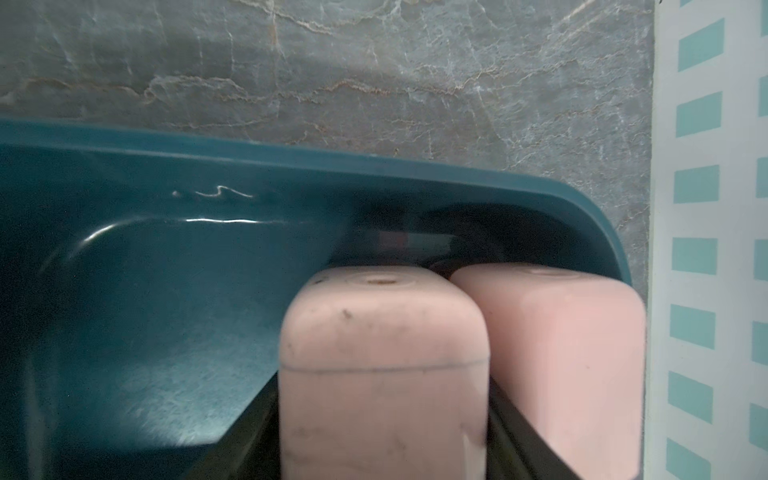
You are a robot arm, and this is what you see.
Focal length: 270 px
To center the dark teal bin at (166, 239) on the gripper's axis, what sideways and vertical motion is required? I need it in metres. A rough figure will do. left: 0.09 meters, up: 0.03 meters
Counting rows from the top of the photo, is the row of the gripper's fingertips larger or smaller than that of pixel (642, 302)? larger
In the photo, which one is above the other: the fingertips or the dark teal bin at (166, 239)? the dark teal bin at (166, 239)
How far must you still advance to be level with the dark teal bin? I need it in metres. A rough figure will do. 0.04 meters
